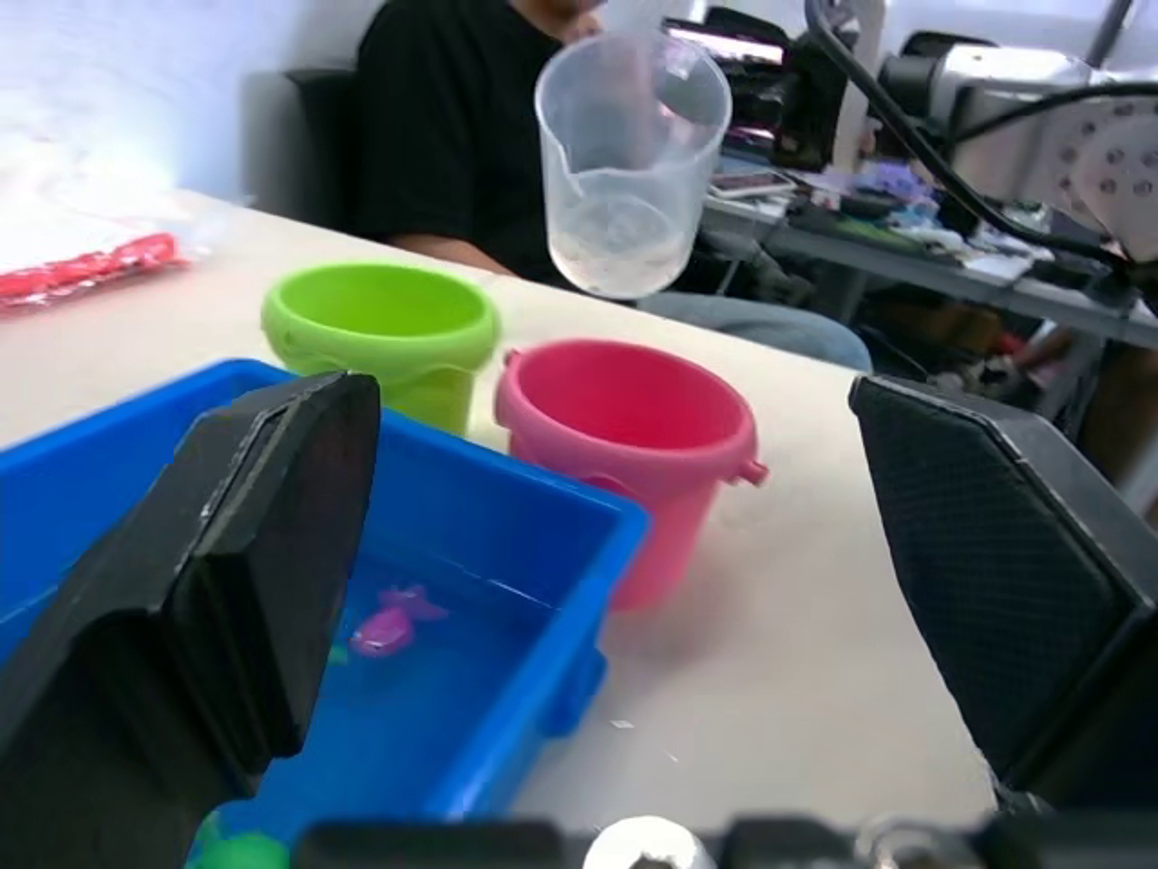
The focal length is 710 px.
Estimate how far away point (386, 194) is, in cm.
85.6
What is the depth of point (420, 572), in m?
0.287
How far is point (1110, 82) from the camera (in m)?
0.294
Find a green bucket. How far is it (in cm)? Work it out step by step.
Position in the image: (431, 339)
Edge pixels: (272, 290), (482, 365)
Size in pixels = sqrt((482 - 272)^2 + (365 - 290)^2) = 223 px
Real size ≈ 10.7 cm
Distance from the camera = focal length * real size / size in pixels = 710 * 10.7 / 223 = 34.1 cm
